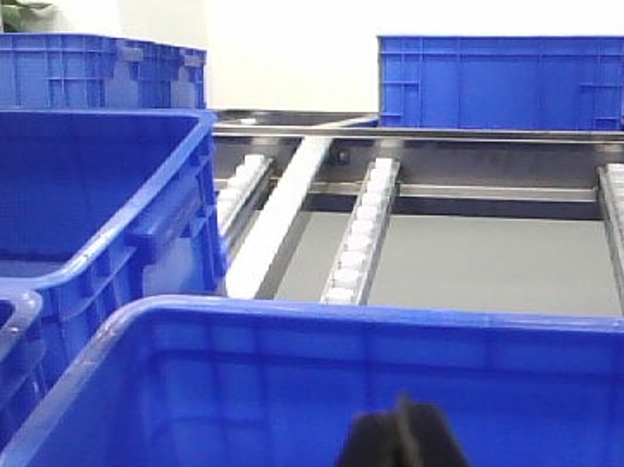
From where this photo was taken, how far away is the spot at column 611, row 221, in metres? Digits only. 0.971
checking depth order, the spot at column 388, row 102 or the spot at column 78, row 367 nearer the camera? spot at column 78, row 367
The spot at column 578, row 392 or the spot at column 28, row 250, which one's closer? spot at column 578, row 392
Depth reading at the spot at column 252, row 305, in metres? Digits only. 0.495
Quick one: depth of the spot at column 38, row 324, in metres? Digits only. 0.506
